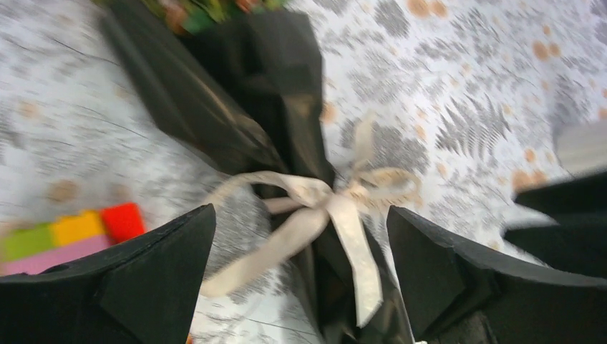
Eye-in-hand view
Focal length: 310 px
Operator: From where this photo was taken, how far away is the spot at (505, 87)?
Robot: It's roughly 493 mm from the lens.
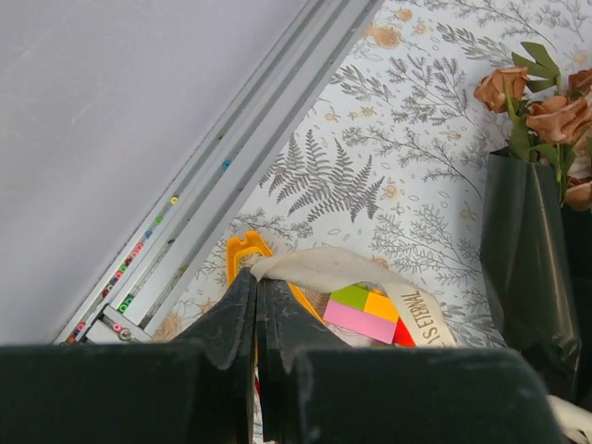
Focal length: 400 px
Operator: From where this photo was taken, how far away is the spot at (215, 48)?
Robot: It's roughly 397 mm from the lens.
